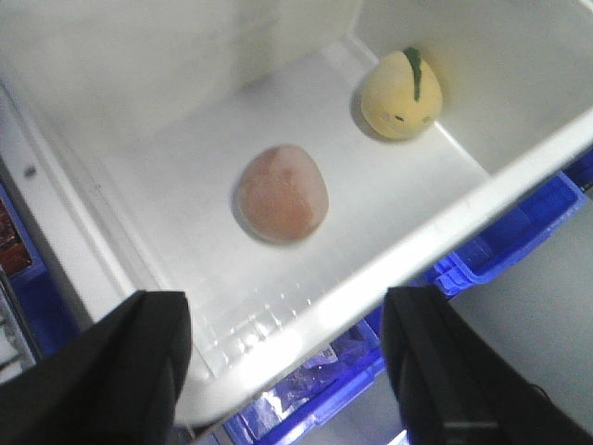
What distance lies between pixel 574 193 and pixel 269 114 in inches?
25.49

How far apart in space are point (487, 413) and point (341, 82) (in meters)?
0.49

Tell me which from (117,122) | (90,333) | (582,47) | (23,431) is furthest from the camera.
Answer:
(117,122)

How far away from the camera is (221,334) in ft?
1.24

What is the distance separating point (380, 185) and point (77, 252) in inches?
12.51

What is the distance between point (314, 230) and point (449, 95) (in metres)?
0.21

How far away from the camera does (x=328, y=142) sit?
0.48 metres

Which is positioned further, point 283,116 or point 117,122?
point 283,116

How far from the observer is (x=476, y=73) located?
1.418ft

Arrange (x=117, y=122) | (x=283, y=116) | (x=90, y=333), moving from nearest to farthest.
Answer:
(x=90, y=333) → (x=117, y=122) → (x=283, y=116)

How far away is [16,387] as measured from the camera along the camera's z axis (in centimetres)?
7.1

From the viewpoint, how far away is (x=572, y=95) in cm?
36.8

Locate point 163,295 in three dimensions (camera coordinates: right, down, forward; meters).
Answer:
(-0.028, 0.022, 0.107)

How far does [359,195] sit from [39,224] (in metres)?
0.30

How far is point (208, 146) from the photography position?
0.46 m

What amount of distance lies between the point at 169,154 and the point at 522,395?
1.366 feet

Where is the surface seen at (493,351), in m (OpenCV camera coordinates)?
(0.039, 0.028, 0.086)

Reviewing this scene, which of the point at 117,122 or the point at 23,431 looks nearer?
the point at 23,431

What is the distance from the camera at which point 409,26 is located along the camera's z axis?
468 mm

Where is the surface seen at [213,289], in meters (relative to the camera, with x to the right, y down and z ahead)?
(-0.062, 0.076, 0.397)

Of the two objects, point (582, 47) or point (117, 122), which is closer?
point (582, 47)

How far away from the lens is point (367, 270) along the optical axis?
22.3 centimetres

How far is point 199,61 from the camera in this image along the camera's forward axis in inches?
17.26
